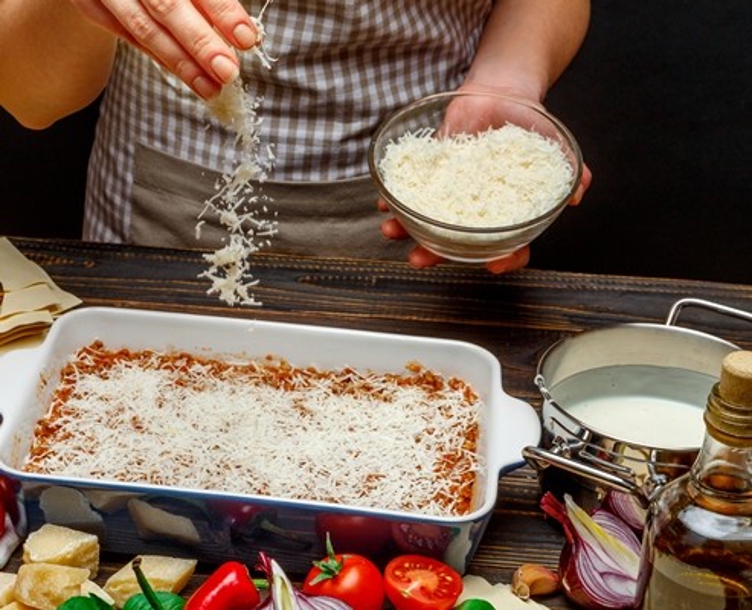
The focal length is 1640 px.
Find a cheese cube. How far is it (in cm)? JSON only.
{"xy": [63, 548], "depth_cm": 95.0}
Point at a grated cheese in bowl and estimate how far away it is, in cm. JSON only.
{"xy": [475, 173], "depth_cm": 110.7}
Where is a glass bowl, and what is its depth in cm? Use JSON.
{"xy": [473, 124], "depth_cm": 116.1}
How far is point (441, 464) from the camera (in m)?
1.027
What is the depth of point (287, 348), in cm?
110.1
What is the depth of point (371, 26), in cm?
116.7
